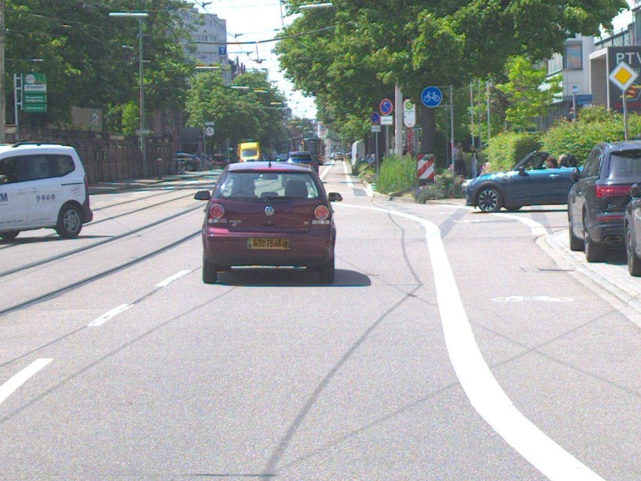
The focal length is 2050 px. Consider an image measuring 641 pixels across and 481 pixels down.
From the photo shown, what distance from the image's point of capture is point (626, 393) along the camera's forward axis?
13248 mm

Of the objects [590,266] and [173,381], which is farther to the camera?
[590,266]

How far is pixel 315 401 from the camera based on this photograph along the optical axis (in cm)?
1299

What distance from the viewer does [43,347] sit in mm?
16694

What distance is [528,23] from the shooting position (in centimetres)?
6016

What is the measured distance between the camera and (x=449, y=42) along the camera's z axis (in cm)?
5865

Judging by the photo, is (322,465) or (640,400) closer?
(322,465)

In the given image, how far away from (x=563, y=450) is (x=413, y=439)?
2.78 feet

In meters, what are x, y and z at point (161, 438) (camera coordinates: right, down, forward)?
(-0.87, 1.07, 11.31)

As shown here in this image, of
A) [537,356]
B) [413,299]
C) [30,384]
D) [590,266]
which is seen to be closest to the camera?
[30,384]

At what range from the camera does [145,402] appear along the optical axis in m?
12.9

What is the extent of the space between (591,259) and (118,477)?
66.4 ft

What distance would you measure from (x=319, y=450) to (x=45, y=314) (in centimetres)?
967

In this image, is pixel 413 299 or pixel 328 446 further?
pixel 413 299

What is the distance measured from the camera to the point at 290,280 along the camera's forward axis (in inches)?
993

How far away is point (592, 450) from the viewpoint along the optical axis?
10654 millimetres

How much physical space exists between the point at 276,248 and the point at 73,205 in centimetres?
1600

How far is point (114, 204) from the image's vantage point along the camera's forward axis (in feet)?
132

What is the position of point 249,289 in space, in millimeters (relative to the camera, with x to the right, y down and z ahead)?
(-819, 558, 23753)

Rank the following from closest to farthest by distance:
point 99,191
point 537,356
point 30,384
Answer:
point 30,384
point 537,356
point 99,191

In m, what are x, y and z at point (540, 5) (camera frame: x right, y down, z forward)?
(6.36, -6.76, 59.15)

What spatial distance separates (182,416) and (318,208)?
11917mm

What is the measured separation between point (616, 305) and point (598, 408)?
8632mm
